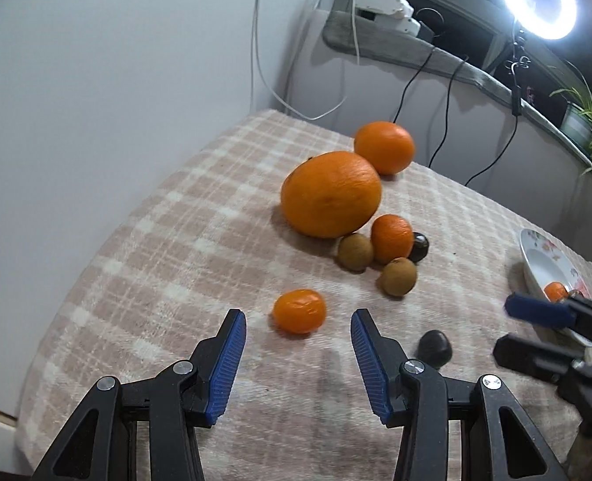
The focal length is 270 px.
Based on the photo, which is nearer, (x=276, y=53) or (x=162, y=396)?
(x=162, y=396)

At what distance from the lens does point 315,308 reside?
136mm

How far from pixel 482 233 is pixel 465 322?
157 mm

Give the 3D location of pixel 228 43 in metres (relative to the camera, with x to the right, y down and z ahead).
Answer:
(-0.068, -0.198, 0.213)

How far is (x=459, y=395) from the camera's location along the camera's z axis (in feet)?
0.199

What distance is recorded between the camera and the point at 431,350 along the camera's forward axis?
0.442 feet

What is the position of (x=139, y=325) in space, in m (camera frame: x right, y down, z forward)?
(-0.084, 0.045, 0.122)

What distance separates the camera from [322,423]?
0.108m

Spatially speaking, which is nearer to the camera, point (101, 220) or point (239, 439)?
point (239, 439)

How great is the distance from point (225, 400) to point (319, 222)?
0.122 meters

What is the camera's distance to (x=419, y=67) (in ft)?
1.307

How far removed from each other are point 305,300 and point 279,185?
133 mm

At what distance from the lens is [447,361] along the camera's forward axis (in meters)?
0.135

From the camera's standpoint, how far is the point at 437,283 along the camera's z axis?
196 millimetres

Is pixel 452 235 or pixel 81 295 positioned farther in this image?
pixel 452 235

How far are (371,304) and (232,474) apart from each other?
0.427 ft

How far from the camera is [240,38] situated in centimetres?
23.3
